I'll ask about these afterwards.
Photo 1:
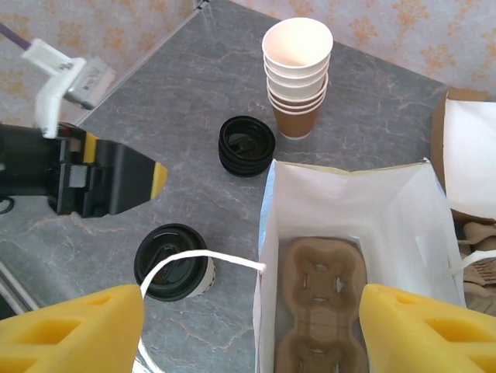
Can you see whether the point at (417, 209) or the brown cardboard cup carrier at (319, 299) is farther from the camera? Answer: The brown cardboard cup carrier at (319, 299)
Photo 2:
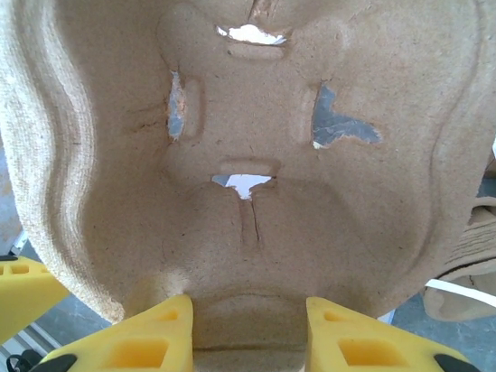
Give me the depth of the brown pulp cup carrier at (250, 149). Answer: About 11.7 cm
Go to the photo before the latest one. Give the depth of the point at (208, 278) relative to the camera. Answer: About 40.2 cm
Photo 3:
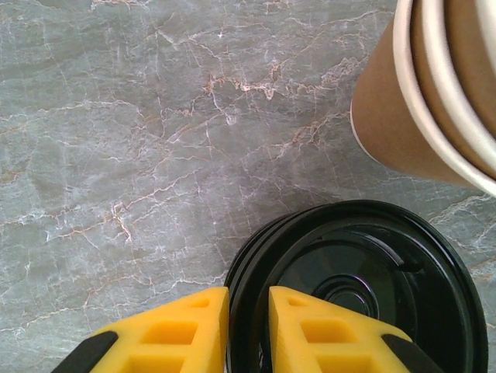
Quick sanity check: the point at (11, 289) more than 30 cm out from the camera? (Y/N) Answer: N
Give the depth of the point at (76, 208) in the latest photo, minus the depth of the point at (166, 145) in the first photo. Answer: -38.8 cm
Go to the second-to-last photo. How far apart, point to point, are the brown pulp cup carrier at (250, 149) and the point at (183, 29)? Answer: About 4.1 cm
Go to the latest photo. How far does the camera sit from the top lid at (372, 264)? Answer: About 11.9 cm
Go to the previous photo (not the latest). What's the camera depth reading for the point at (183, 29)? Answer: About 9.4 cm
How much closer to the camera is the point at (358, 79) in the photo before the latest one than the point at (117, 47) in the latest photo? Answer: 7.1 cm
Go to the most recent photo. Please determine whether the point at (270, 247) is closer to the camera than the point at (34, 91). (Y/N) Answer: Y
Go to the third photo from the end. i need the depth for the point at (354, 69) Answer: About 58.5 cm
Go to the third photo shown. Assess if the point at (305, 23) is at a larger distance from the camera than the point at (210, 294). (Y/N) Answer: Y
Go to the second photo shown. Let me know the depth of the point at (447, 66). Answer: About 7.7 cm
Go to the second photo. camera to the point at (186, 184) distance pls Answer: About 11.4 cm
